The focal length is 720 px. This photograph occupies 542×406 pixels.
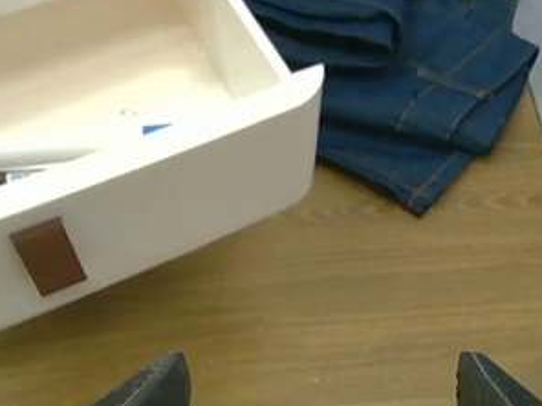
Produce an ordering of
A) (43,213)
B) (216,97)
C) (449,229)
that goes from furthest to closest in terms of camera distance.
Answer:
(449,229) → (216,97) → (43,213)

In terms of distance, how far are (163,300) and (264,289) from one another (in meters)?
0.070

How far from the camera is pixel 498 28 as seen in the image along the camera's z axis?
0.644m

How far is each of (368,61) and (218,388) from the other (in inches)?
11.36

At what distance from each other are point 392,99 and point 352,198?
90 mm

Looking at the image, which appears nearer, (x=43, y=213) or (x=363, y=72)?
(x=43, y=213)

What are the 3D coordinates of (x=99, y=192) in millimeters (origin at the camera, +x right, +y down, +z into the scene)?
(-66, -3, 289)

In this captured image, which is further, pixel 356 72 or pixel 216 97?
pixel 356 72

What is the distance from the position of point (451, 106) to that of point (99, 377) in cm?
33.4

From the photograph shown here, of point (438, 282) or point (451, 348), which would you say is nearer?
point (451, 348)

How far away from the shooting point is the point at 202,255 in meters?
0.526

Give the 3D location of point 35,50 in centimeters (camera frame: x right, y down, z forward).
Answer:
(-12.3, -7.9, 40.3)

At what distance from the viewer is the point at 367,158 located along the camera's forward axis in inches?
22.13

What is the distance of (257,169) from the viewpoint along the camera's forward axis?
32.8cm

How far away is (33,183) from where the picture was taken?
0.283 metres

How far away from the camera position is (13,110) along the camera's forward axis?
0.387 meters

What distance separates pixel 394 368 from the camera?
1.547ft

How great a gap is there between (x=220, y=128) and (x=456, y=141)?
1.018 ft

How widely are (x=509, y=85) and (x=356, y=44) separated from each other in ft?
0.441

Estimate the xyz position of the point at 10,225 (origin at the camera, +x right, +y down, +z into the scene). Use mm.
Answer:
(-97, 9, 281)

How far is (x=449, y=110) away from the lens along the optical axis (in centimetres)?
56.9

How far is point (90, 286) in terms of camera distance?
1.072 ft

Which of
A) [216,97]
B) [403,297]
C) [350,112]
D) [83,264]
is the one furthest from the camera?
[350,112]
